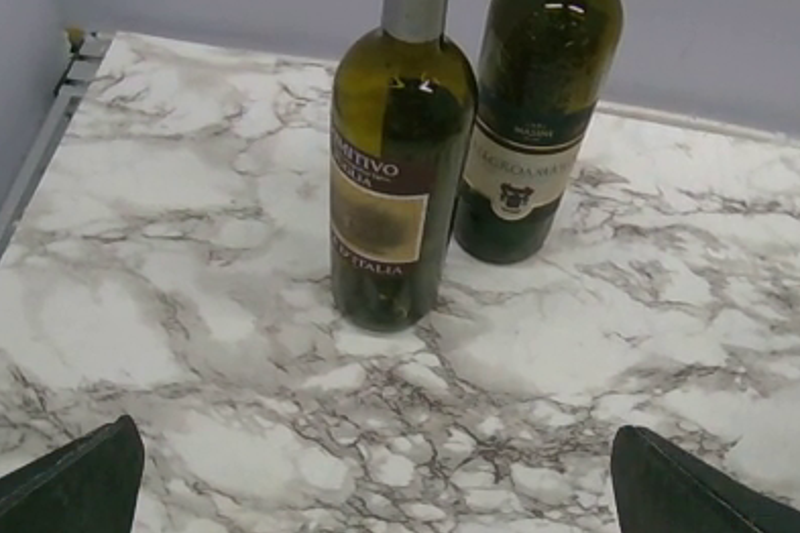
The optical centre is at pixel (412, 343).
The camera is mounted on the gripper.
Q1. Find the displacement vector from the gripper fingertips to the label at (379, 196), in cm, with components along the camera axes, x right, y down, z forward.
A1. [-1.0, -9.6, 26.9]

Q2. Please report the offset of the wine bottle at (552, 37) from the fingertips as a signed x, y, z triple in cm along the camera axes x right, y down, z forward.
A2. [8.0, -17.9, 26.7]

